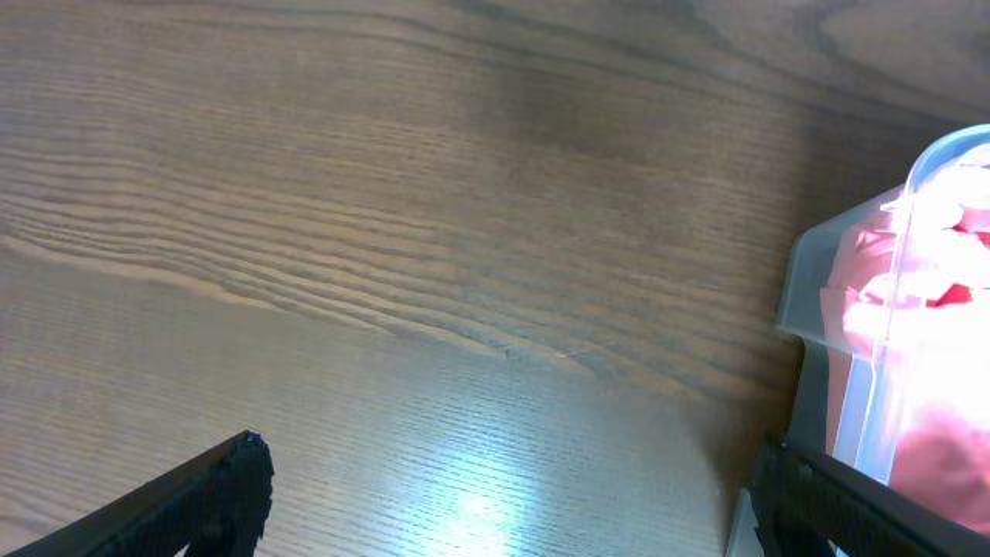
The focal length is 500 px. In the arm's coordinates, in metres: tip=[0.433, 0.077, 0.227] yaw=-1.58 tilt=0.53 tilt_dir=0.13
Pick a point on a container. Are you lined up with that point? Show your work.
Container: pixel (899, 341)
Going straight down, the gripper lands at: (524, 354)
Error right in the image ≈ 0.153 m
Error up in the image ≈ 0.018 m
Image right, in the arm's axes = (cos(yaw), sin(yaw)) = (cos(-1.58), sin(-1.58)) = (-0.009, -1.000)
Image up, in the arm's axes = (-sin(yaw), cos(yaw)) = (1.000, -0.009)
Move = error right × image right + error up × image up = 0.153 × (-0.009, -1.000) + 0.018 × (1.000, -0.009) = (0.017, -0.153) m
Target = tip + move = (0.433, 0.077) + (0.017, -0.153) = (0.450, -0.076) m
Distance to move = √(0.017² + (-0.153)²) = 0.154 m
Lined up (within 0.02 m)? 0.154 ≥ 0.02, so no
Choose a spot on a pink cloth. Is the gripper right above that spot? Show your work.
Pink cloth: pixel (936, 342)
Going straight down, the gripper lands at: (524, 354)
Error right in the image ≈ 0.184 m
Error up in the image ≈ 0.017 m
Image right, in the arm's axes = (cos(yaw), sin(yaw)) = (cos(-1.58), sin(-1.58)) = (-0.009, -1.000)
Image up, in the arm's axes = (-sin(yaw), cos(yaw)) = (1.000, -0.009)
Move = error right × image right + error up × image up = 0.184 × (-0.009, -1.000) + 0.017 × (1.000, -0.009) = (0.015, -0.184) m
Target = tip + move = (0.433, 0.077) + (0.015, -0.184) = (0.448, -0.107) m
Distance to move = √(0.015² + (-0.184)²) = 0.185 m
Lined up (within 0.02 m)? 0.185 ≥ 0.02, so no
